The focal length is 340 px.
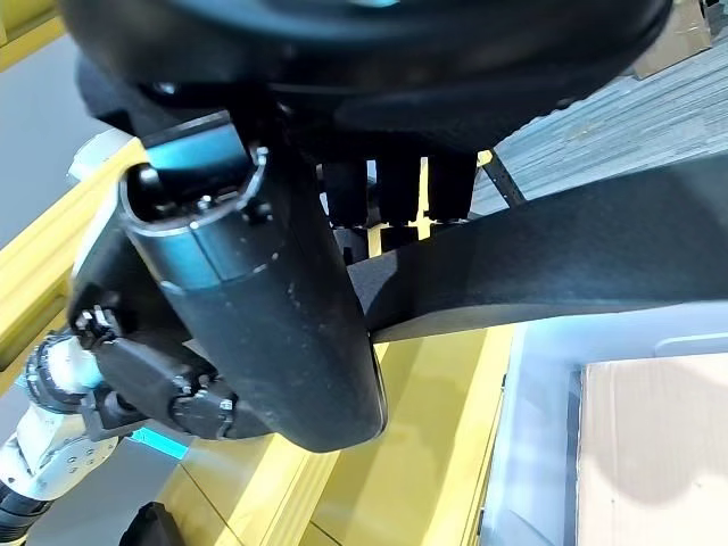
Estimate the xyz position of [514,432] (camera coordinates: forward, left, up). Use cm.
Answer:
(44.2, -19.3, -19.1)

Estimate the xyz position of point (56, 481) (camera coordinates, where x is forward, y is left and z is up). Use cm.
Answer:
(25.8, 23.4, -15.0)

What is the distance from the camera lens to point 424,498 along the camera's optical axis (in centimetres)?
53.1

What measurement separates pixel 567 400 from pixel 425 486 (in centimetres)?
24.9

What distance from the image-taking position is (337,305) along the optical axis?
0.273ft

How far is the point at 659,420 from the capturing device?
0.415 meters

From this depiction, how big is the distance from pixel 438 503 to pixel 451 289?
1.783 feet

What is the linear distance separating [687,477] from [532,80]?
0.508m

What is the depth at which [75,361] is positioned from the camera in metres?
0.221

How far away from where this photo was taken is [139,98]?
5.5 centimetres

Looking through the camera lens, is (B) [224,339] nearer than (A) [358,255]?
Yes

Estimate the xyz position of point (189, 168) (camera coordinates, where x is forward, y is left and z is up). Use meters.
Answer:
(0.062, 0.031, 0.021)

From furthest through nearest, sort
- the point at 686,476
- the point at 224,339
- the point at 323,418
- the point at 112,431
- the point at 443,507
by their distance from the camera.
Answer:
the point at 443,507 > the point at 686,476 > the point at 112,431 > the point at 323,418 > the point at 224,339

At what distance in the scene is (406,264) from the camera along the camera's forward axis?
0.111 meters

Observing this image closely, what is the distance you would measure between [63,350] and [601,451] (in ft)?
1.869

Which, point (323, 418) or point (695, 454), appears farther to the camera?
point (695, 454)

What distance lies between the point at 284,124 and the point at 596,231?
0.237 feet

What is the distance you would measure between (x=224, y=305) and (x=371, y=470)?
600 millimetres

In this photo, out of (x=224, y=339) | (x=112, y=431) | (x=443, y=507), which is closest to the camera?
(x=224, y=339)

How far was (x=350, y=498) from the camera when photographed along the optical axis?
21.99 inches

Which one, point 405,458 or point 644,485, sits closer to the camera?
point 644,485

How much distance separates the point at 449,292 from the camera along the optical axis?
3.86 inches

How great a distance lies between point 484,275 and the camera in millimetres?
93
